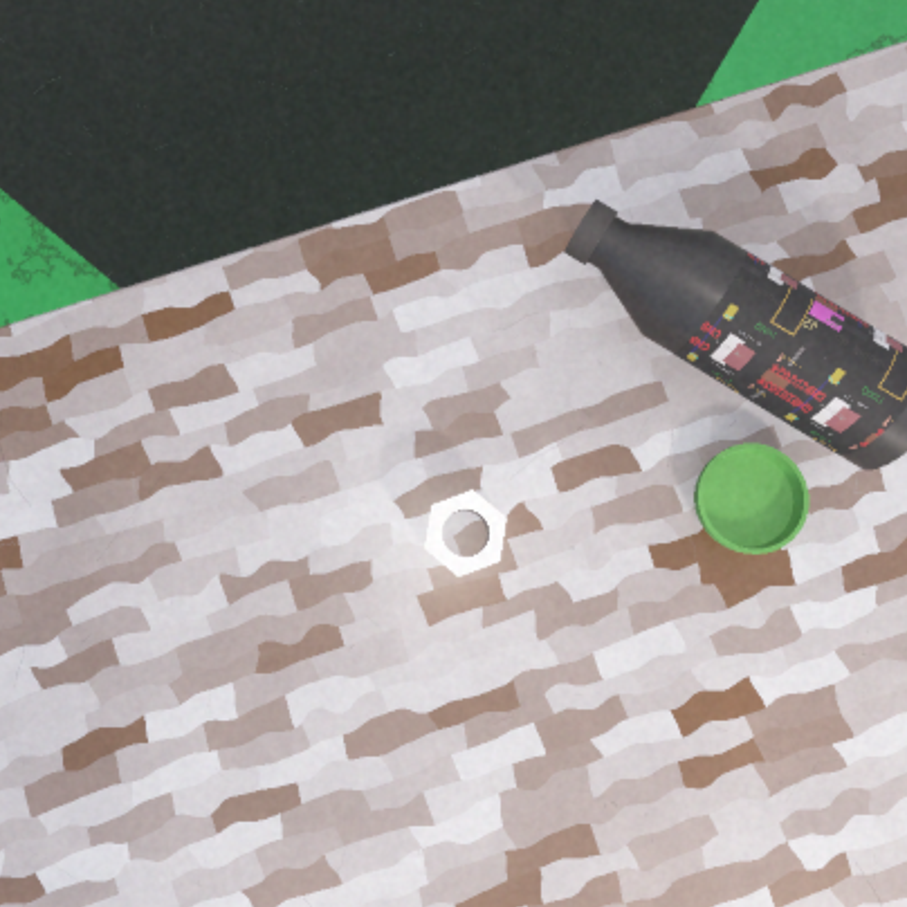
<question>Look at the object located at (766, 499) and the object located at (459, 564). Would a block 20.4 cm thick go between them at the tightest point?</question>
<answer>no</answer>
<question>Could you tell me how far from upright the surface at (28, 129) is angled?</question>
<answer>0°</answer>
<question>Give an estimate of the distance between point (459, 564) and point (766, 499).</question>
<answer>17.1 cm</answer>
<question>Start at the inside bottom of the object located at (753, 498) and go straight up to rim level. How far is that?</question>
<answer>0.9 cm</answer>
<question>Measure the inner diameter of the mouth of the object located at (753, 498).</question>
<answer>5.3 cm</answer>
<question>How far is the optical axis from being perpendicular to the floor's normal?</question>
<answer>82°</answer>
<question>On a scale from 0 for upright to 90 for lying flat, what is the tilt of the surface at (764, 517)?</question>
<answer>90°</answer>
